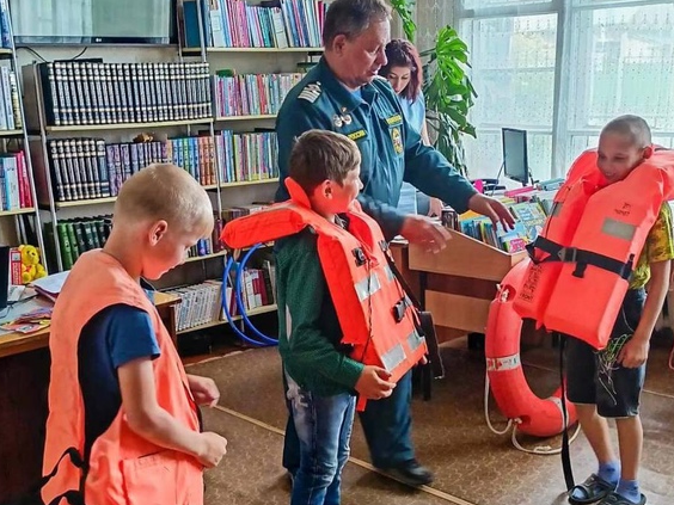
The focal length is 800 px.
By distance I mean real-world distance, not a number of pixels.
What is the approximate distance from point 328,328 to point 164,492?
69 cm

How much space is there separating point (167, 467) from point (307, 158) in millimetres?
864

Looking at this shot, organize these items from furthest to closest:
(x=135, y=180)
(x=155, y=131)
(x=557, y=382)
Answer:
(x=155, y=131), (x=557, y=382), (x=135, y=180)

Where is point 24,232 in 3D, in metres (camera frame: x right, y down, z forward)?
(-1.61, -0.10, 4.13)

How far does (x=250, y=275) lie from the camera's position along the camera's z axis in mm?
4842

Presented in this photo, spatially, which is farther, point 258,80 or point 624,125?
point 258,80

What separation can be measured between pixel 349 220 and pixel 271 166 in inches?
112

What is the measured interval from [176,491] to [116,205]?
582mm

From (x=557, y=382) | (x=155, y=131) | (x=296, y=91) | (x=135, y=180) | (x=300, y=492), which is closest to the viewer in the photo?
(x=135, y=180)

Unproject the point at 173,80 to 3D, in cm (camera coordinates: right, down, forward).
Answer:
(-90, -95, 446)

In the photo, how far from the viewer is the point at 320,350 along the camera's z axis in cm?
199

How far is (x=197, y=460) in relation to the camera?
62.4 inches

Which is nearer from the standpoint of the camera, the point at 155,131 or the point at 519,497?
the point at 519,497

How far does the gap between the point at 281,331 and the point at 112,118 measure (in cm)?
242

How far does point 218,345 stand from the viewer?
4.70 metres

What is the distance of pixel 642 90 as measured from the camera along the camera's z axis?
4503mm

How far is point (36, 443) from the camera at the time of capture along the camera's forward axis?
8.61 feet

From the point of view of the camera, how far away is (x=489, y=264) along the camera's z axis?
11.8 feet

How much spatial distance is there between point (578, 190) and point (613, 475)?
0.99 m

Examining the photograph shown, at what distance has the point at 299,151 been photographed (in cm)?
206

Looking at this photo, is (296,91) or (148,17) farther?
(148,17)

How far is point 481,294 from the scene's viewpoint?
373 centimetres

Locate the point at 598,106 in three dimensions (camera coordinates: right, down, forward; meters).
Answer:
(1.54, -0.86, 4.72)
